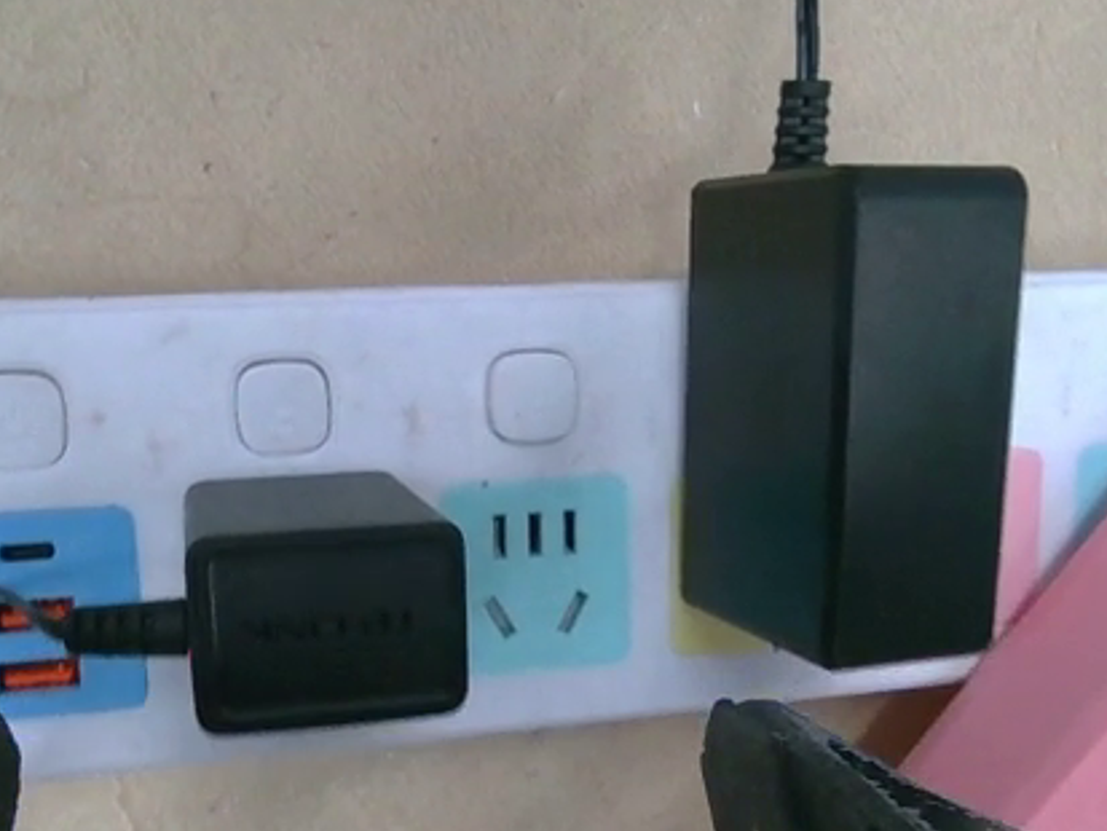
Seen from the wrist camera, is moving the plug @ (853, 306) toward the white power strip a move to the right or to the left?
left
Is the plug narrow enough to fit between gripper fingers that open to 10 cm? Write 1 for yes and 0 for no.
1
